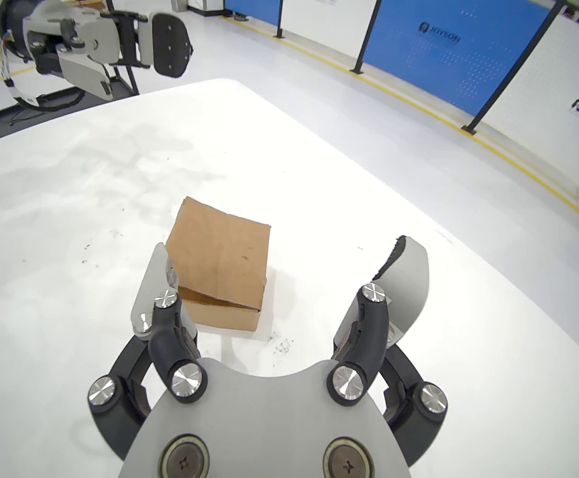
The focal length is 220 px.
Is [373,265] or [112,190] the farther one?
[112,190]

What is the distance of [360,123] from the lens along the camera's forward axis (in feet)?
5.85

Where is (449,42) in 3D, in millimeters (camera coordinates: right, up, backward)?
(1555, 1681, -1709)

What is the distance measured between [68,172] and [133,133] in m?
0.12

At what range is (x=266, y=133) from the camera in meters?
0.43

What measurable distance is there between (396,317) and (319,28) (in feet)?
10.66

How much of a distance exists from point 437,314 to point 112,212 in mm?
439

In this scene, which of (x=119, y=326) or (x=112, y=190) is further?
(x=112, y=190)

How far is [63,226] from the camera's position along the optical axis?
27.9 centimetres

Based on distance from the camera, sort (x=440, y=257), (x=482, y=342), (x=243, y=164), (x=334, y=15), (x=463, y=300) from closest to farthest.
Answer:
(x=482, y=342)
(x=463, y=300)
(x=440, y=257)
(x=243, y=164)
(x=334, y=15)

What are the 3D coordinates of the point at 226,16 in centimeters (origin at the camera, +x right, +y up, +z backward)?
(-67.3, 312.7, -299.8)

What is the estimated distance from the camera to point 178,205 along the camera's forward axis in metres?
0.31

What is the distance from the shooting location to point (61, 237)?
0.27 meters

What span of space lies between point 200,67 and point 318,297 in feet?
8.39

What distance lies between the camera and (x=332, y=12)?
2137 millimetres

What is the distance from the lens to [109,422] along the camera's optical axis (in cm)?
6.3

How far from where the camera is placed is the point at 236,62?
86.97 inches

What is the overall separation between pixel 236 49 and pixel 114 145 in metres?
2.81

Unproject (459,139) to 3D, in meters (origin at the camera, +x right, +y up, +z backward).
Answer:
(1.691, 0.854, -1.853)

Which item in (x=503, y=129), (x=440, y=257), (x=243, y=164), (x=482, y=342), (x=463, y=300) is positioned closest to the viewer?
(x=482, y=342)

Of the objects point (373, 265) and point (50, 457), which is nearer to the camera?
point (50, 457)

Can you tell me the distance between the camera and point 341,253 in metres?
0.29

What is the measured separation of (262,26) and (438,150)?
2.73 metres
